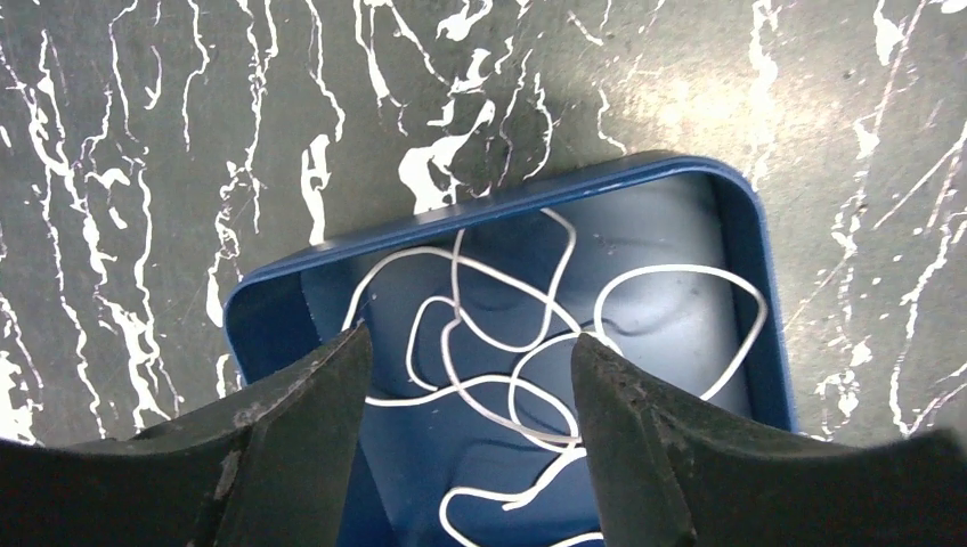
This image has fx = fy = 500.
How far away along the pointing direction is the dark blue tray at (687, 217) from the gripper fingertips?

5.8 cm ahead.

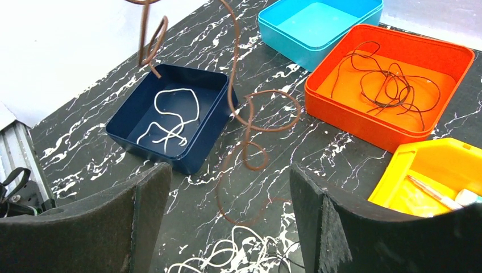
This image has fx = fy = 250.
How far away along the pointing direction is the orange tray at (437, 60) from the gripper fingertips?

26.8 cm ahead.

